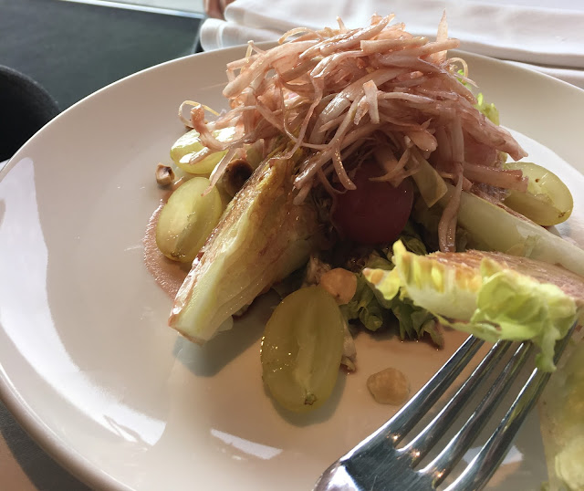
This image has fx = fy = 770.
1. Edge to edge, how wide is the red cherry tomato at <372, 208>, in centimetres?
I'd estimate 2 cm.
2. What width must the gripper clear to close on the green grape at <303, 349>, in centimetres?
Just about 2 cm.
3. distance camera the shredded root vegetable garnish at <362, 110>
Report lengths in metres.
About 0.19 m.
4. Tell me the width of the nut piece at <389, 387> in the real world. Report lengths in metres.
Roughly 0.01 m.
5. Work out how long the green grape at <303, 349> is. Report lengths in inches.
I make the green grape at <303, 349> about 1 in.
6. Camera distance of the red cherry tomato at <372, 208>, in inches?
8 in from the camera.
